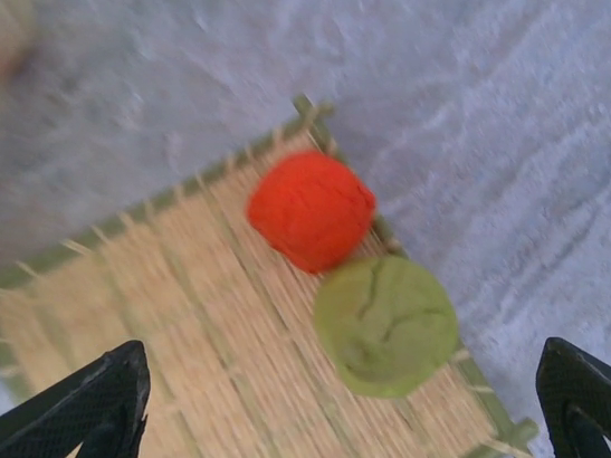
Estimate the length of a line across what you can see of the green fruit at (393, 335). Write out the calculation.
Real size ≈ 6.1 cm
Endpoints: (353, 262), (419, 384)
Size in pixels = √((419 − 353)² + (384 − 262)²) = 139 px
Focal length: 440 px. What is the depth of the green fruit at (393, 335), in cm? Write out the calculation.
Distance from the camera = focal length × real size ÷ size in pixels = 440 × 6.1 ÷ 139 = 19.3 cm
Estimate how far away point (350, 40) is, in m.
0.29
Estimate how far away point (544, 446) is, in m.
0.23
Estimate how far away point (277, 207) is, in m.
0.20
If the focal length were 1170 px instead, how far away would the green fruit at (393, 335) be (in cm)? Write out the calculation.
Distance from the camera = focal length × real size ÷ size in pixels = 1170 × 6.1 ÷ 139 = 51.3 cm
